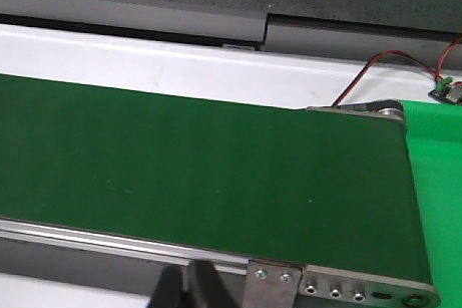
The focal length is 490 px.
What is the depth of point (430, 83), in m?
0.537
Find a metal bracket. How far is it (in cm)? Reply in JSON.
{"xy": [272, 283], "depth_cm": 31.6}
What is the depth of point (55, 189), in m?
0.344
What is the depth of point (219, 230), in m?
0.321
